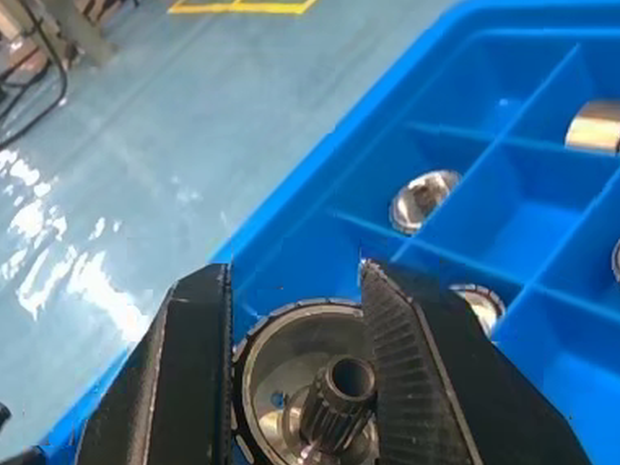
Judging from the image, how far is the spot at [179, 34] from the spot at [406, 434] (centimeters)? Estimated: 70.0 centimeters.
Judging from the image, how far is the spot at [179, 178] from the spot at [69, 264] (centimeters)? Estimated: 10.8 centimeters.
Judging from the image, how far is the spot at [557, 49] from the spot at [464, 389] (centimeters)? Estimated: 24.9 centimeters.
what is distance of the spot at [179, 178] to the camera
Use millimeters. 481 millimeters from the camera.
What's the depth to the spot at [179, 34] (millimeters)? Approximately 714 millimeters.
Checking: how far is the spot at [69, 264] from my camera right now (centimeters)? Looks like 47.5 centimeters.
